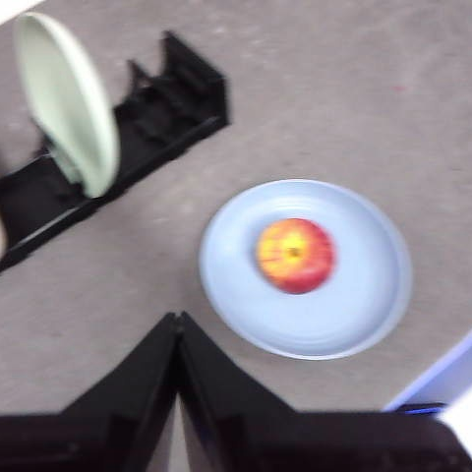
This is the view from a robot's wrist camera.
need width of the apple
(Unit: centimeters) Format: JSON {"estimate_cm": 7.3}
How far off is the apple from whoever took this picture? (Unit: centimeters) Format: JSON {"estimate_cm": 42.2}
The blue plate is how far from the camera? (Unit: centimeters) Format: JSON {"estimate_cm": 43.8}
